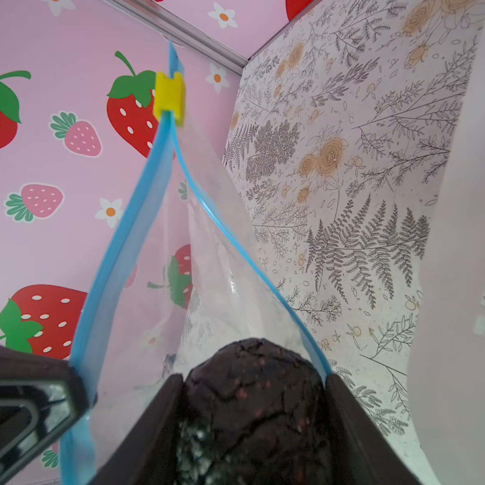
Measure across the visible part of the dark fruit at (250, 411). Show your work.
Actual size ≈ 3.9 cm
Opposite edges: (183, 411), (326, 411)
Size in the image = 326 - 183 = 143 px
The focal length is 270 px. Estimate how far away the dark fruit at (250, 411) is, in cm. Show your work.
Distance = focal length · actual size / size in the image = 270 · 3.9 / 143 = 7.4 cm
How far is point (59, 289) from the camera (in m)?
0.588
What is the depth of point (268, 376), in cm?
7.6
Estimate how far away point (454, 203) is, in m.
0.107
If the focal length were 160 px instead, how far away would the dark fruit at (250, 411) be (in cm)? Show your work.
Distance = focal length · actual size / size in the image = 160 · 3.9 / 143 = 4.4 cm
